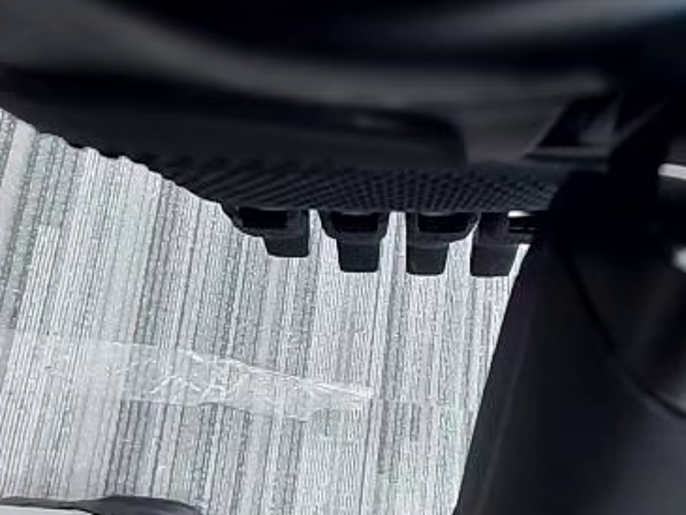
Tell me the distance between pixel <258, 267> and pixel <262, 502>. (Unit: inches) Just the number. 9.8
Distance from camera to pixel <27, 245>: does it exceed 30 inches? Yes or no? no
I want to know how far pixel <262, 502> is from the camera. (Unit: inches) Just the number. 22.1
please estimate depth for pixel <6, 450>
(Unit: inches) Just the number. 21.5
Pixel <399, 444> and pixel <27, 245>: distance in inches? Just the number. 17.1
